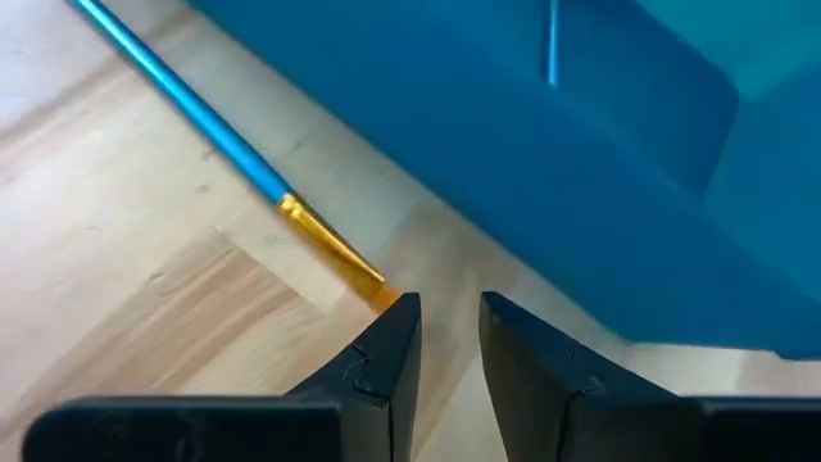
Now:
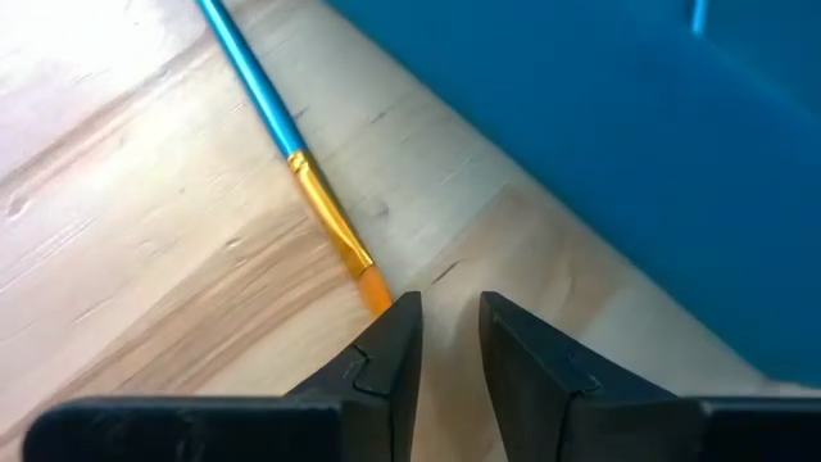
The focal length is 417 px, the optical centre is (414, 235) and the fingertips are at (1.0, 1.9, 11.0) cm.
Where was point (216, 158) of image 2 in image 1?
[130, 194]
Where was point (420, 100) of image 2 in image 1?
[333, 131]
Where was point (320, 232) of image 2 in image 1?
[250, 259]
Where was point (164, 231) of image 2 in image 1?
[78, 272]
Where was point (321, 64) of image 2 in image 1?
[239, 95]
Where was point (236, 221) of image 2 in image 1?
[159, 256]
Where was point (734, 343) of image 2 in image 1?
[601, 316]
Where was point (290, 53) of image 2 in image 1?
[212, 80]
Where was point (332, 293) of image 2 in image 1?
[269, 314]
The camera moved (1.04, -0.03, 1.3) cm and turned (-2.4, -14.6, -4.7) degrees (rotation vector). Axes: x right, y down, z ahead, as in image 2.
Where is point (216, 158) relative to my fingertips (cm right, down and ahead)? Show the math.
Match in image 1: (130, 194)
Lens distortion: small
Corrected for the turn = (130, 194) rotated by (2.4, 14.6, 4.7) degrees = (268, 166)
Shift in x = 268 - 216 = 52 px
Pixels from centre = 268 - 414 = -146 px
Depth = (focal length * move right - pixels from centre * move ahead) / shift = (417 * 1.04 - (-146) * 1.3) / 52 = (433.68 - (-189.8)) / 52 = 623.48 / 52 = 12.0 cm
Right of the camera = (x - centre x) * depth / focal length = (216 - 414) * 12.0 / 417 = -5.7 cm
Down from the camera = (y - centre y) * depth / focal length = (158 - 235) * 12.0 / 417 = -2.2 cm
Offset = (right, down, depth) - fingertips = (-5.7, -2.2, 12.0) - (1.0, 1.9, 11.0) = (-6.7, -4.1, 1.0) cm
Is that point where the fingertips would close? no
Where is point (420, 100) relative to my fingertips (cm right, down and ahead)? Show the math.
Match in image 1: (333, 131)
Lens distortion: small
Corrected for the turn = (333, 131) rotated by (2.4, 14.6, 4.7) degrees = (449, 112)
Shift in x = 449 - 420 = 29 px
Pixels from centre = 449 - 414 = 35 px
Depth = (focal length * move right - pixels from centre * move ahead) / shift = (417 * 1.04 - 35 * 1.3) / 29 = (433.68 - 45.5) / 29 = 388.18 / 29 = 13.4 cm
Right of the camera = (x - centre x) * depth / focal length = (420 - 414) * 13.4 / 417 = 0.2 cm
Down from the camera = (y - centre y) * depth / focal length = (100 - 235) * 13.4 / 417 = -4.3 cm
Offset = (right, down, depth) - fingertips = (0.2, -4.3, 13.4) - (1.0, 1.9, 11.0) = (-0.8, -6.2, 2.4) cm
Is that point where the fingertips would close? no
